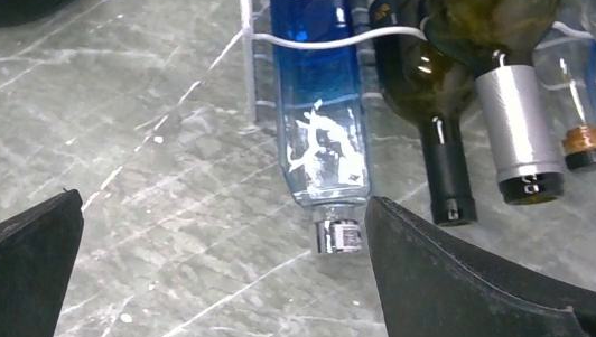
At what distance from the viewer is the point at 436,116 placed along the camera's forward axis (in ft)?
1.18

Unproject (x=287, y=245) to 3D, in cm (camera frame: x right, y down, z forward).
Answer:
(-0.9, 5.9, 38.1)

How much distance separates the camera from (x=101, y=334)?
35.3 centimetres

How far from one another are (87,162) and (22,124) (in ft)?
0.23

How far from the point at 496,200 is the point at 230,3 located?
281 millimetres

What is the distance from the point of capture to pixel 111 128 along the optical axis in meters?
0.40

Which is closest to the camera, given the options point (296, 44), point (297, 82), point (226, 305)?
point (296, 44)

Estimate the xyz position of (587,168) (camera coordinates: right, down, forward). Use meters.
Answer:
(0.195, -0.001, 0.353)

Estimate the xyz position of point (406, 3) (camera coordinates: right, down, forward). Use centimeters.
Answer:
(7.8, -12.0, 36.0)

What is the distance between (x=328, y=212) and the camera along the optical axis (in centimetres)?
33.5

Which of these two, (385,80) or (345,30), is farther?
(385,80)

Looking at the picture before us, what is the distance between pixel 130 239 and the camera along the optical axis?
1.223ft

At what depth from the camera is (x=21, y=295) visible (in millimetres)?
104

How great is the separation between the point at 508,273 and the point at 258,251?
0.30 metres

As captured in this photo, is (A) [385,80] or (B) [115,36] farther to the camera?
(B) [115,36]

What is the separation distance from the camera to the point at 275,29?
12.33 inches

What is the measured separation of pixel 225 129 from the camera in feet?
1.32

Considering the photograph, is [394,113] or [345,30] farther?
[394,113]

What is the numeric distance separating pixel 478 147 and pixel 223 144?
0.684 ft

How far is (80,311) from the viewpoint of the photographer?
35.6cm

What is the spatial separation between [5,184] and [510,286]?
0.40 m

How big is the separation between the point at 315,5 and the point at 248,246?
0.19 metres

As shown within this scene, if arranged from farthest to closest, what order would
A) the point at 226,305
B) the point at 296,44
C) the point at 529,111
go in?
the point at 226,305, the point at 296,44, the point at 529,111
